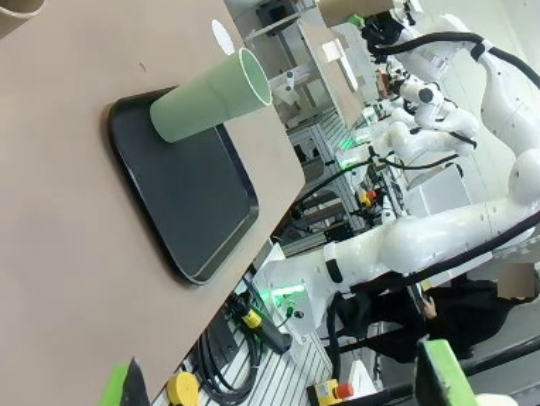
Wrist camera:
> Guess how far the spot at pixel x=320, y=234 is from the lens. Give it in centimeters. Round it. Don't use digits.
Two hundred ninety-three centimetres
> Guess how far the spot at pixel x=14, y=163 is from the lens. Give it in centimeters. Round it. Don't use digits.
Forty-four centimetres
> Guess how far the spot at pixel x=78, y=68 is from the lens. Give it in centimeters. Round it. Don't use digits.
Fifty-eight centimetres
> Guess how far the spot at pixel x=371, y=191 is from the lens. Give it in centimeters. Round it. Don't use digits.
Two hundred ninety-one centimetres
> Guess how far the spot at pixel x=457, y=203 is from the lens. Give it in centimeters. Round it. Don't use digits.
Two hundred sixty-five centimetres
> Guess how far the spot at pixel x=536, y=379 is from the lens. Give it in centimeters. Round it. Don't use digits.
Three hundred twenty-eight centimetres
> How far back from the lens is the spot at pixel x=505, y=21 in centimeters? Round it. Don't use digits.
Four hundred sixty-eight centimetres
